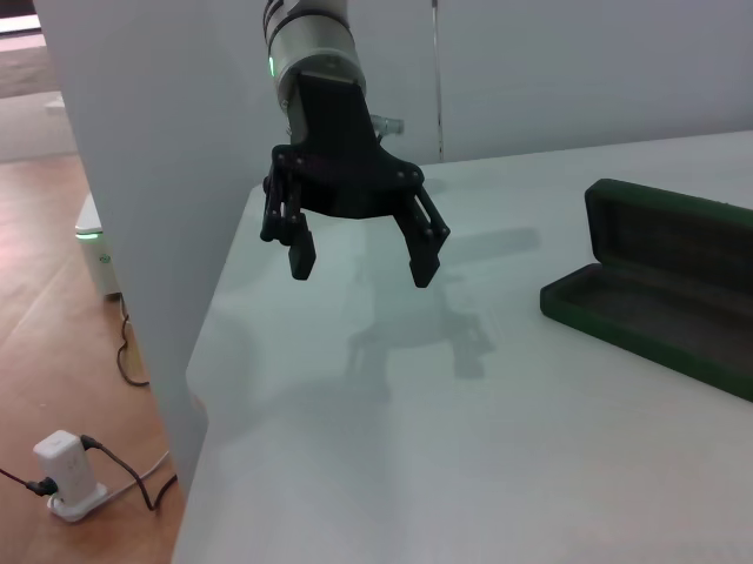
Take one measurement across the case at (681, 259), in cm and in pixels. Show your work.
Actual size ≈ 10.5 cm
Endpoints: (642, 355), (707, 200)
Apparent size = √((707 − 642)² + (355 − 200)²) = 168 px
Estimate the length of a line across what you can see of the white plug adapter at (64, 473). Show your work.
Actual size ≈ 16.4 cm
Endpoints: (45, 438), (86, 514)
Apparent size = √((86 − 45)² + (514 − 438)²) = 86 px
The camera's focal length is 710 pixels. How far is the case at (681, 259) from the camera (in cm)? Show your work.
Depth = focal length × actual size / apparent size = 710 × 10.5 / 168 = 44.4 cm
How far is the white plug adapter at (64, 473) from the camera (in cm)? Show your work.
Depth = focal length × actual size / apparent size = 710 × 16.4 / 86 = 135.4 cm
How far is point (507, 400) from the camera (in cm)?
41.2
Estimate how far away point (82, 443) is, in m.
1.391
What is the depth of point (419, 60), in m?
0.737
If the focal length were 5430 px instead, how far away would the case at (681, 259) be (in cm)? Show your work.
Depth = focal length × actual size / apparent size = 5430 × 10.5 / 168 = 339.4 cm
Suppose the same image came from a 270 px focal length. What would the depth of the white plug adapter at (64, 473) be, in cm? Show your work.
Depth = focal length × actual size / apparent size = 270 × 16.4 / 86 = 51.5 cm
